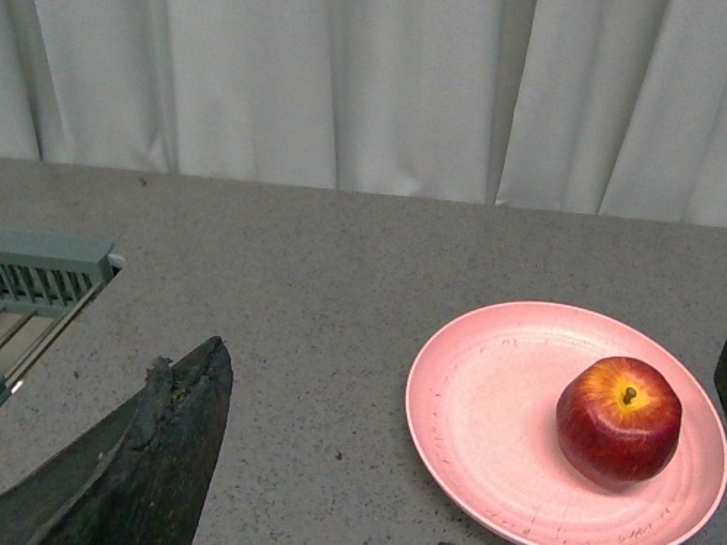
**Grasp planning: width of the apple located at (619,421)? Give it in cm.**
8.2 cm.

**Camera distance of the plate located at (488,402)? Give it in cm.**
45.5 cm.

**At what distance from the camera does the grey-green slatted rack located at (21,268) appear? Give it in cm.**
61.5 cm.

